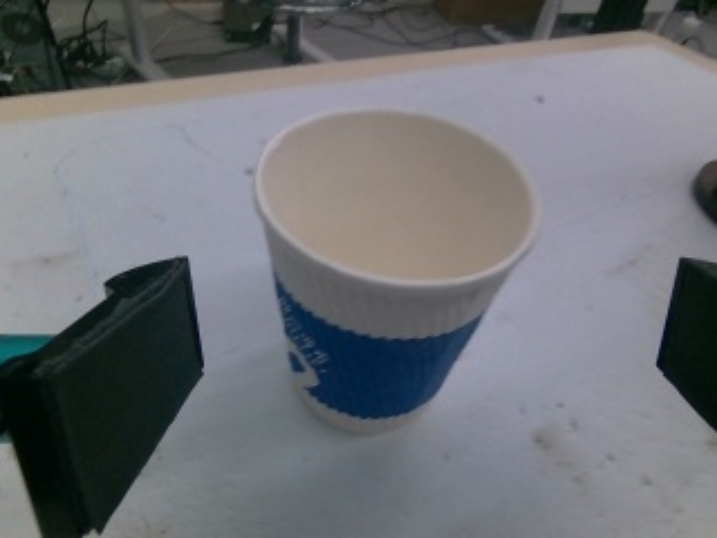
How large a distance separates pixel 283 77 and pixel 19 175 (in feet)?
0.664

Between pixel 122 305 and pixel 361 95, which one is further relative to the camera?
pixel 361 95

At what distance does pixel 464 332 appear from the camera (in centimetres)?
13.8

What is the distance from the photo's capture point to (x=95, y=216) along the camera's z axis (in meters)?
0.249

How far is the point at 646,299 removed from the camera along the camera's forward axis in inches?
9.46

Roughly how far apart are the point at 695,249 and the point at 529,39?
2407 millimetres

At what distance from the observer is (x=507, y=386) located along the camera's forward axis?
19.7 cm

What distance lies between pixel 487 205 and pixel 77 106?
0.293 m

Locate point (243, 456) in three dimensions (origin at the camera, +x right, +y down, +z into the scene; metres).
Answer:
(-0.039, 0.064, 0.169)

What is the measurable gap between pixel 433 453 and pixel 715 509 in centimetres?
10.4

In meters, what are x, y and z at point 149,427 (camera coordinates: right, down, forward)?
(-0.031, 0.023, 0.073)

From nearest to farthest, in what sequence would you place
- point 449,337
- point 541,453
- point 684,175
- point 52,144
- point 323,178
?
point 449,337, point 323,178, point 541,453, point 52,144, point 684,175

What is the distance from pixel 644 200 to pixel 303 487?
0.908 feet

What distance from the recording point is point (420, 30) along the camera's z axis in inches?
90.13

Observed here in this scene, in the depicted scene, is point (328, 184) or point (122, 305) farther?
point (328, 184)

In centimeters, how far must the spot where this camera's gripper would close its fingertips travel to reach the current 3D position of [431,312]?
0.6

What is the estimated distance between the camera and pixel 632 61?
1.634 ft

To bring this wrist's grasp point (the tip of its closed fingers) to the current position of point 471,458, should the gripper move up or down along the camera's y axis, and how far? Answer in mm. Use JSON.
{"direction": "down", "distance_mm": 61}

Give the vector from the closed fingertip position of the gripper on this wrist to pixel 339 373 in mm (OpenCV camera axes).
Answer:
(-21, 23, 31)

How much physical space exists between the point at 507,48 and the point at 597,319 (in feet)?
1.249

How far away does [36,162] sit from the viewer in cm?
27.6

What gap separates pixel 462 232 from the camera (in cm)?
15.9

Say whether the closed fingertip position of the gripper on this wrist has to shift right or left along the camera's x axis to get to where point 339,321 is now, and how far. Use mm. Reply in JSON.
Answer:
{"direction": "left", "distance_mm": 21}

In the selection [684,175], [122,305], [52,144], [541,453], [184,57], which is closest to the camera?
[122,305]

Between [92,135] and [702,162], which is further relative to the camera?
[702,162]

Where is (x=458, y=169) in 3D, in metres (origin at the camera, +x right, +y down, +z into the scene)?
(0.032, -0.032, 0.155)

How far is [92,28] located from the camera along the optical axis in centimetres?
173.5
